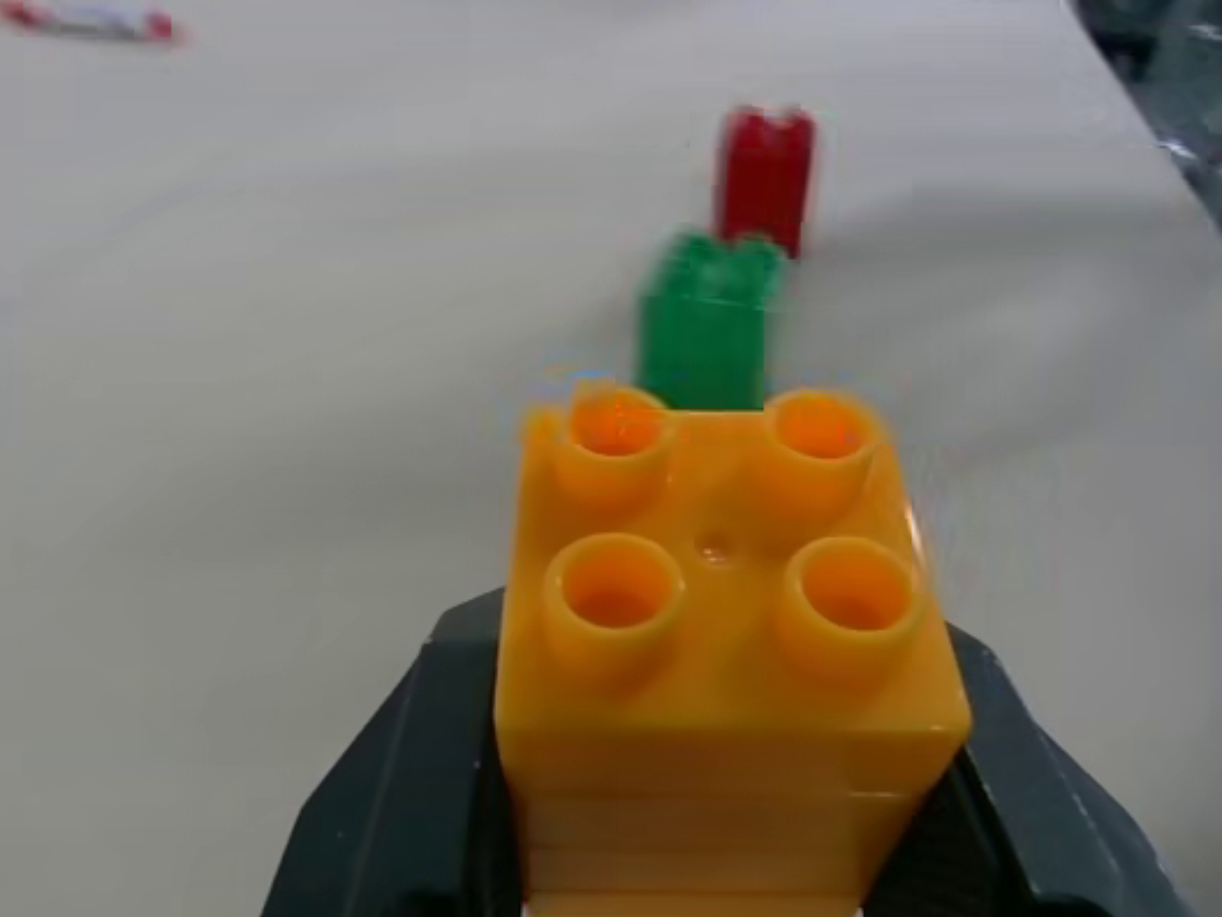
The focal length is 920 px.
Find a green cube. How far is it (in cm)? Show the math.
Position in the image: (711, 290)
Endpoints: (642, 313), (766, 330)
Apparent span = sqrt((766 - 642)**2 + (330 - 313)**2) = 125 px
Actual span ~ 3.1 cm
Depth = focal length * actual span / apparent span = 920 * 3.1 / 125 = 22.8 cm
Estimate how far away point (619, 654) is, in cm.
6.3
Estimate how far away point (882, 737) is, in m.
0.06
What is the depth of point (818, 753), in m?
0.07
